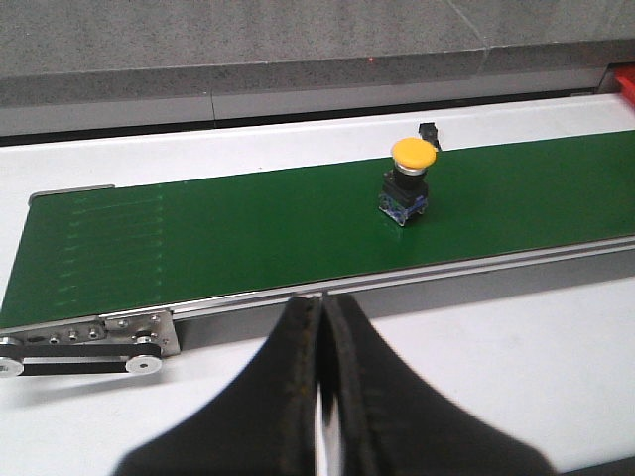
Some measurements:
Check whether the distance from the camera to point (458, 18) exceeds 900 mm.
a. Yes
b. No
b.
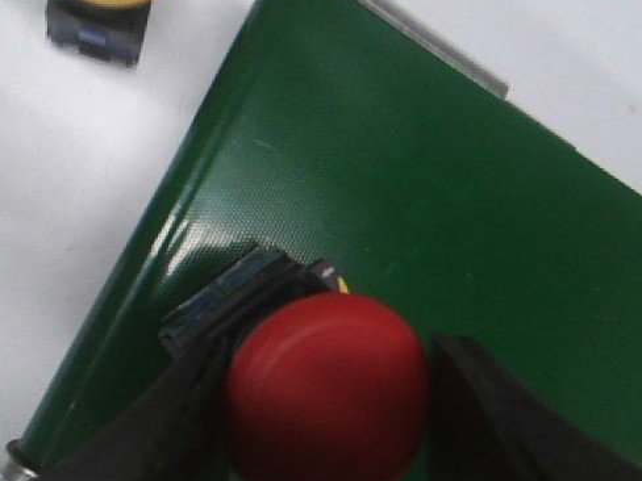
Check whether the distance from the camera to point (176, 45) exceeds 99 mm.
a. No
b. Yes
b.
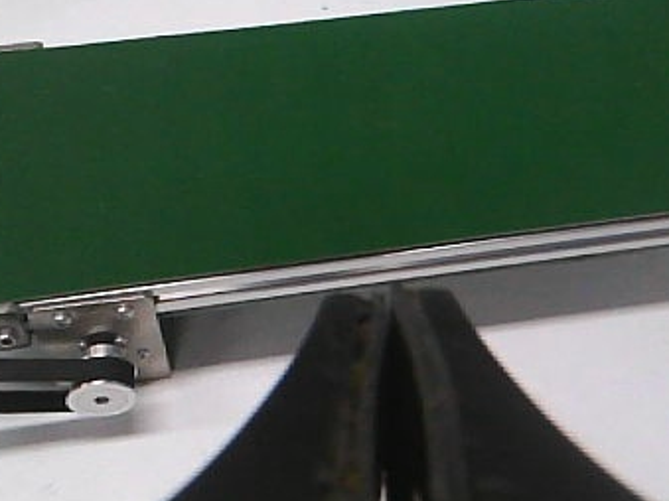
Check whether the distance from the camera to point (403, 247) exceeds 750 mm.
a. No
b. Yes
a.
